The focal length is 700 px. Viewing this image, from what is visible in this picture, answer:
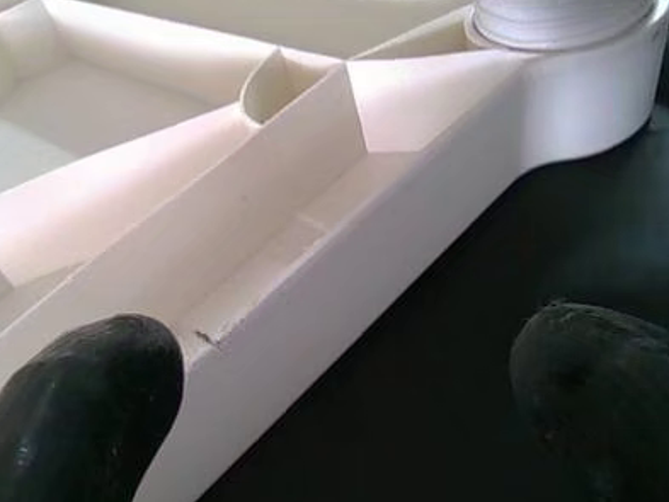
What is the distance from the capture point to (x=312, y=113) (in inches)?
8.62

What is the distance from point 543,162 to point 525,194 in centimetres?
1.1

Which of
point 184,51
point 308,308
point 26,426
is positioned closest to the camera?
point 26,426

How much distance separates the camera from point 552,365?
3.60 inches

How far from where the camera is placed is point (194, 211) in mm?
199

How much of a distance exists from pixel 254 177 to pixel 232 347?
7.1 cm

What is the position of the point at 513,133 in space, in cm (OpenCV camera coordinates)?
(5.3, -3.4, 21.1)

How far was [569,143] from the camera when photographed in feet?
0.73

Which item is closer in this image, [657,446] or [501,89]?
[657,446]

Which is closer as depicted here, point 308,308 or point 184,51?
point 308,308

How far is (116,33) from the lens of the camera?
0.32 m

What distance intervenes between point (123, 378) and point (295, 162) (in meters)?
0.15

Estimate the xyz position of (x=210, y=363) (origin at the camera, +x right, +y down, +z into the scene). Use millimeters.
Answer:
(-28, 25, 152)

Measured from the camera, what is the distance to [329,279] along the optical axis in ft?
0.56

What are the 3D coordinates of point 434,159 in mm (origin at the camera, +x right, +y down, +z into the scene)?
(26, -24, 185)

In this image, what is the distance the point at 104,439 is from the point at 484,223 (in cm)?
17.2

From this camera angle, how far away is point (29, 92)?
35.8 centimetres

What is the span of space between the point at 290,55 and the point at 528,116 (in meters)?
0.08

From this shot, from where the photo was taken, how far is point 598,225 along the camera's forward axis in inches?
8.42

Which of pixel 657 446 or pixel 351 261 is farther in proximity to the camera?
pixel 351 261

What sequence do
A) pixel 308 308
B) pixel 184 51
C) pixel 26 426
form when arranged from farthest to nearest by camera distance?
1. pixel 184 51
2. pixel 308 308
3. pixel 26 426

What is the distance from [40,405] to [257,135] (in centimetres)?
14.9

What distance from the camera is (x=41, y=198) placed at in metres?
0.22
